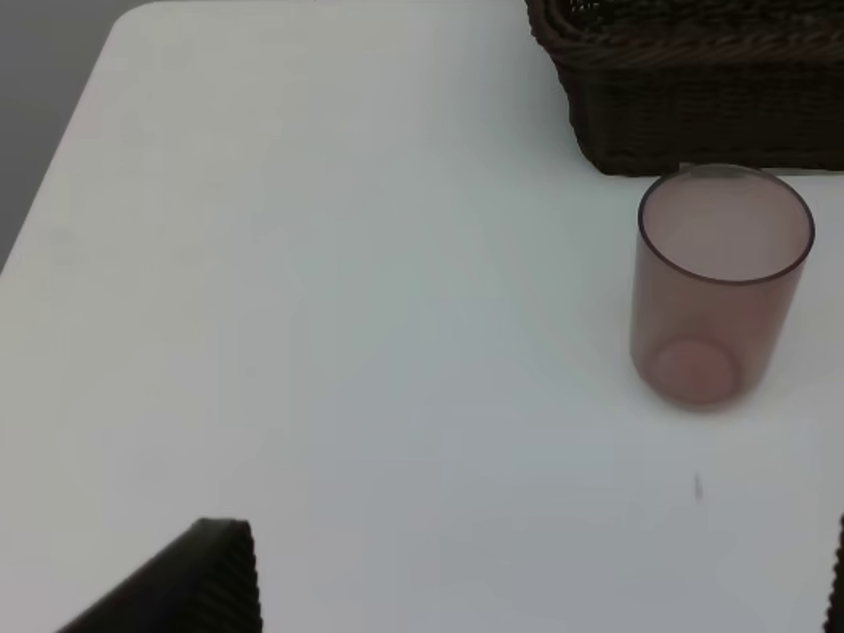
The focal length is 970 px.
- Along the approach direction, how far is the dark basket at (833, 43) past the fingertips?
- about 36.1 cm
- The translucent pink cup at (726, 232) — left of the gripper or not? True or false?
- false
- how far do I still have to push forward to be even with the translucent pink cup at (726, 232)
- about 28.4 cm
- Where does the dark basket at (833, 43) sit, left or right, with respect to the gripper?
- right
